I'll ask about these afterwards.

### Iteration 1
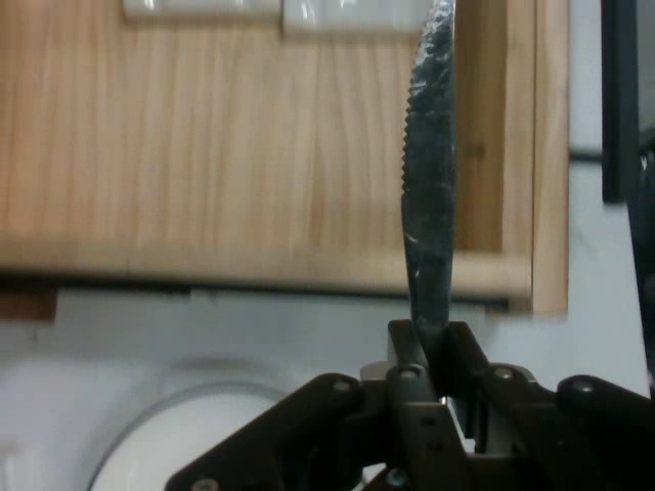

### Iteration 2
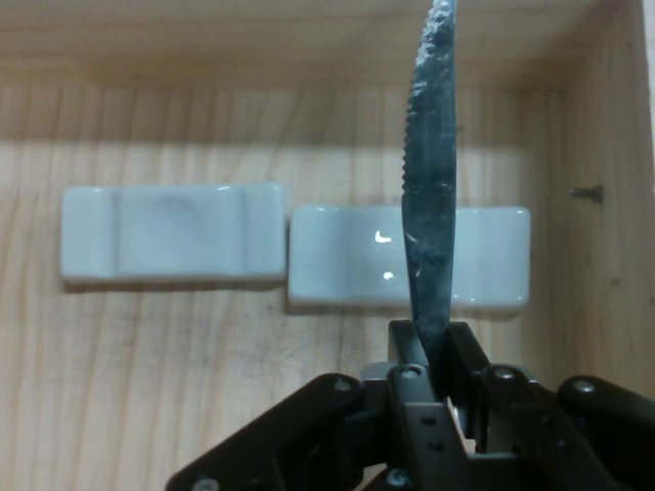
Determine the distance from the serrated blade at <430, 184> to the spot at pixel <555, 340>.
14.6 cm
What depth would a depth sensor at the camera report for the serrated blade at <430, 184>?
16.8 cm
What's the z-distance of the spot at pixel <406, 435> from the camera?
10.9 cm
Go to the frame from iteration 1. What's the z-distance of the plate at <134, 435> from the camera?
37.9 cm
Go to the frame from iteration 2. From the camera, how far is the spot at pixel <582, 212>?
27.2 cm
